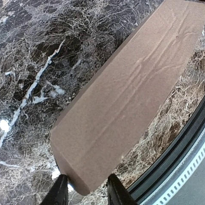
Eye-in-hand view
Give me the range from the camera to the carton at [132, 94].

I'd say 0.090 m.

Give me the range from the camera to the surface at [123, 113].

I'd say 0.086 m.

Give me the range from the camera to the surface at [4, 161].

I'd say 0.162 m.

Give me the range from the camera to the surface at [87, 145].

I'd say 0.083 m.

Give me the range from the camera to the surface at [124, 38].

I'd say 0.207 m.

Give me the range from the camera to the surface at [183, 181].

I'd say 0.262 m.

